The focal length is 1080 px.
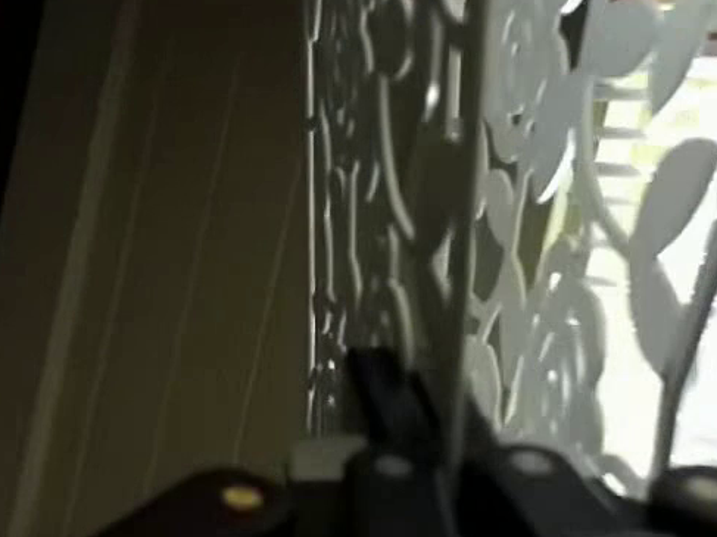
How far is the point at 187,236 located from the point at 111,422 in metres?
0.170

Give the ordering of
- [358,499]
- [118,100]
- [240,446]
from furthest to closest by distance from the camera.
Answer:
[118,100] > [240,446] > [358,499]

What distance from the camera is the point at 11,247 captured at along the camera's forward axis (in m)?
0.993

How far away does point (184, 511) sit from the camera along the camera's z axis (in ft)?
0.376

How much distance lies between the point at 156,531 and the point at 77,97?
0.909m

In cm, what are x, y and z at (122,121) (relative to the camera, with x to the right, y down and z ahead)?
(-20.7, -12.9, 92.9)

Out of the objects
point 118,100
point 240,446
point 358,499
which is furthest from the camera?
point 118,100

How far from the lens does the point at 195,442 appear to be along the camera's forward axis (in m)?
0.826

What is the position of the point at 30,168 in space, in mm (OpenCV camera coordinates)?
(-311, -95, 992)

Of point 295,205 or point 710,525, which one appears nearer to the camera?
point 710,525

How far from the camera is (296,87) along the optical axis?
2.688ft

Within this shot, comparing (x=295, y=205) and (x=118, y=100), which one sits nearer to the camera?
(x=295, y=205)

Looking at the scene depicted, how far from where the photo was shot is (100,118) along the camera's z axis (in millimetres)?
945

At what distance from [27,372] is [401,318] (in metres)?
0.856

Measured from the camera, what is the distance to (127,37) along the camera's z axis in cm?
94.3

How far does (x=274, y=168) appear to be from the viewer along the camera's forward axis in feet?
2.689

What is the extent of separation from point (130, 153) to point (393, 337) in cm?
79.0

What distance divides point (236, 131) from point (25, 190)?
26.5 centimetres

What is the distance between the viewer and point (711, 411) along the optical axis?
62.9 centimetres

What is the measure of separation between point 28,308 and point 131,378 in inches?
6.21

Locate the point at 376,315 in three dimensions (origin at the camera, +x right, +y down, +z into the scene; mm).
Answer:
(2, 7, 167)

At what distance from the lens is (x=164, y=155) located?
0.894 metres
